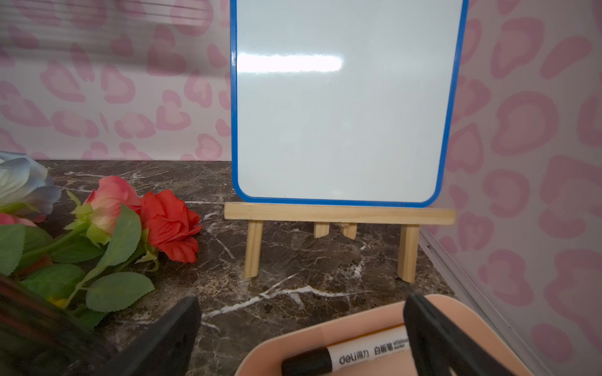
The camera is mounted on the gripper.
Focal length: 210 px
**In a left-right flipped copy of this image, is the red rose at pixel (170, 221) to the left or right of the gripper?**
right

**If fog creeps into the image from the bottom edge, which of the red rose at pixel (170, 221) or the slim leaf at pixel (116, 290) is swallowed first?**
the slim leaf

